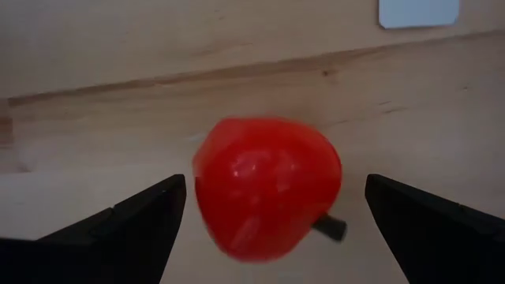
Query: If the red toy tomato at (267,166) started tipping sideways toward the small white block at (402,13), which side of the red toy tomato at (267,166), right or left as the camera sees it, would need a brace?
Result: right
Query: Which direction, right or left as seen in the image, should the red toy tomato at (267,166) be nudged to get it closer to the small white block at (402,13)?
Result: right
